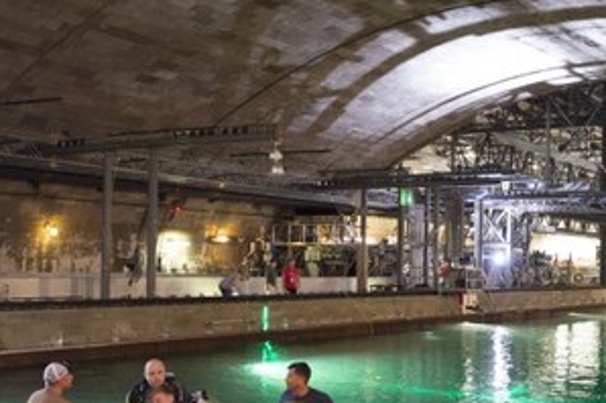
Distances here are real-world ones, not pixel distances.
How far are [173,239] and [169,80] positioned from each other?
9363mm

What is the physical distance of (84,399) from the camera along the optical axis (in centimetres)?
1608

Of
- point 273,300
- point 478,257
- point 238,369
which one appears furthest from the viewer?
point 478,257

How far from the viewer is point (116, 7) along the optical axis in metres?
25.3

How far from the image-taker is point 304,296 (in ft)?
92.2

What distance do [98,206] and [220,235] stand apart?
6536 millimetres

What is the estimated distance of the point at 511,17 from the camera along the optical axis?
28470 millimetres

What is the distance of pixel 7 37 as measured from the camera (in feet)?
83.2

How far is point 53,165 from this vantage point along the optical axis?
97.9 ft

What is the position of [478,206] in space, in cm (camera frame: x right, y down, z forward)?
(727, 20, 4056)

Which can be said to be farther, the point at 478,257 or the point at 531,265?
the point at 531,265

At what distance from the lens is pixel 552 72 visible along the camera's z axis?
35700 millimetres

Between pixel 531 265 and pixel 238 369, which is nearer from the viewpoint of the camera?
pixel 238 369

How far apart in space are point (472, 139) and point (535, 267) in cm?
738

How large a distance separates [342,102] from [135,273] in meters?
9.58

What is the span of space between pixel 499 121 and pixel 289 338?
24266 millimetres

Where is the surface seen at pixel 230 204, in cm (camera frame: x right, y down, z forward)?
(-281, 15, 4029)

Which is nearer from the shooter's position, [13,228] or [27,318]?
[27,318]

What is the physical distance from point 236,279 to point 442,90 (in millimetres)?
10542

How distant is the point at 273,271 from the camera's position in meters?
39.4

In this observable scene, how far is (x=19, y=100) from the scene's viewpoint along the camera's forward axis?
1101 inches

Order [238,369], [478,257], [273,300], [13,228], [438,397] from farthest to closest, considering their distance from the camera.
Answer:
1. [478,257]
2. [13,228]
3. [273,300]
4. [238,369]
5. [438,397]

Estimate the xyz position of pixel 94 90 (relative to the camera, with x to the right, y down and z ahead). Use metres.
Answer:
(-5.79, -3.09, 29.18)
